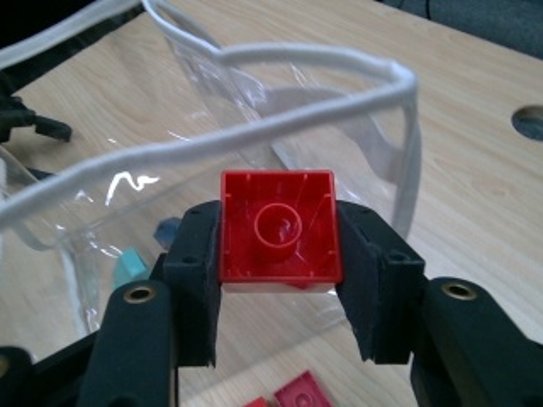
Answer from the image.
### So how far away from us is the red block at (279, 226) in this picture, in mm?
Around 107 millimetres

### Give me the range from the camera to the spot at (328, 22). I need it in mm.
Around 499 millimetres

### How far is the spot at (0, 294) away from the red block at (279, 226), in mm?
Around 362 millimetres

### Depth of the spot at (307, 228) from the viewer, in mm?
Around 110 millimetres

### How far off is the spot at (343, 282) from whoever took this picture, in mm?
Around 95 millimetres

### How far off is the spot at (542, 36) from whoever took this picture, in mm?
Around 1342 millimetres

